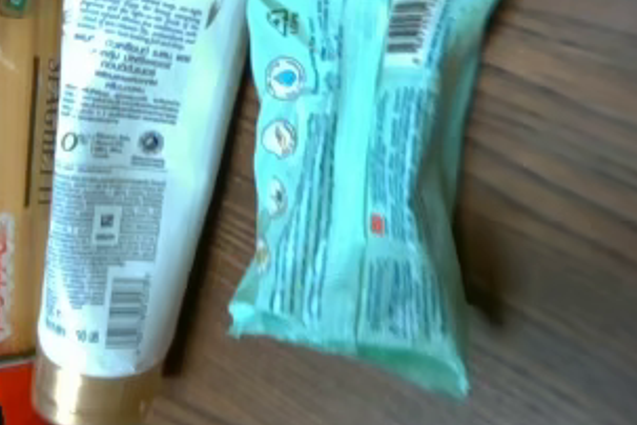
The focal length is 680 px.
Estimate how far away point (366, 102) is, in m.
0.19
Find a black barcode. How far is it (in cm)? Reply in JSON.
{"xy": [127, 310], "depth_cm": 23.7}
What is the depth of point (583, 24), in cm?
18.2
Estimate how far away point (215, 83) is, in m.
0.23
